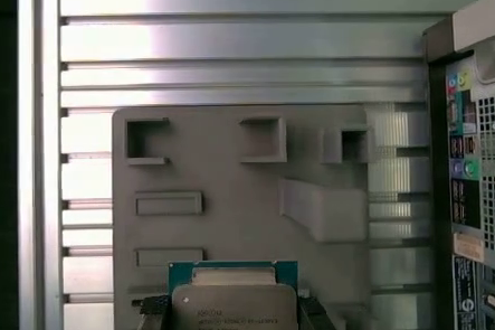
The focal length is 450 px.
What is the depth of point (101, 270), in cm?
37.9
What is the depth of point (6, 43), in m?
1.21
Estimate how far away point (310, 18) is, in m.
0.39
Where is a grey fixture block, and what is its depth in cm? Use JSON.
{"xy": [333, 214], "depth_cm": 23.8}
